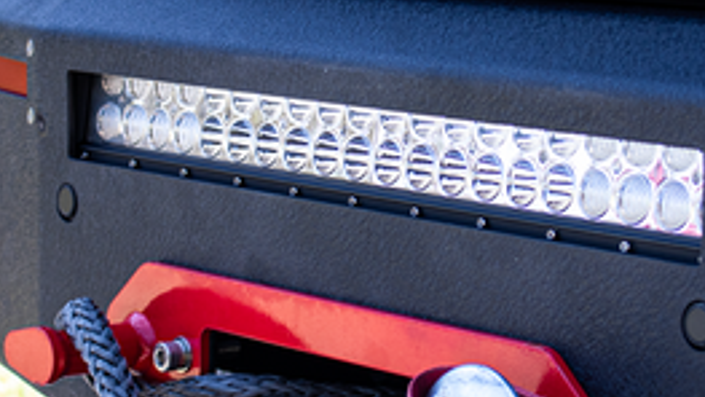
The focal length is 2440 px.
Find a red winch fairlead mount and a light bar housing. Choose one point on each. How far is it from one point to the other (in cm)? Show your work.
Red winch fairlead mount: at (328, 339), depth ≈ 173.2 cm
Light bar housing: at (403, 162), depth ≈ 169.8 cm
Gap in the image plane ≈ 13.6 cm
Depth gap = 173.2 − 169.8 = 3.4 cm
Total distance = √(gap in the image plane² + depth gap²) = √(13.6² + 3.4²) = 14.0 cm
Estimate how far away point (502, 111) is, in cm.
161.6
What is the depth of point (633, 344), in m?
1.57
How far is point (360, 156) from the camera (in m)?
1.73
